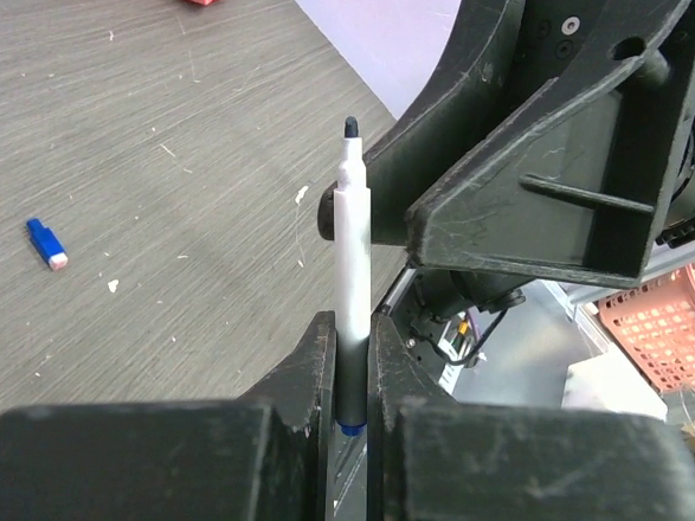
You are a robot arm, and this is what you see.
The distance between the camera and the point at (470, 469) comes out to 3.1 cm.
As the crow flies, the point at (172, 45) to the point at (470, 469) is 58.1 cm.
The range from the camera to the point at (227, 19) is 59.2 cm.
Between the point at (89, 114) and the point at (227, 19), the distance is 25.8 cm.
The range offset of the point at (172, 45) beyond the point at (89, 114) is 9.6 cm.
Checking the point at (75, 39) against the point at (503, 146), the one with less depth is the point at (503, 146).
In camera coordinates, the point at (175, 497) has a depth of 3.0 cm.
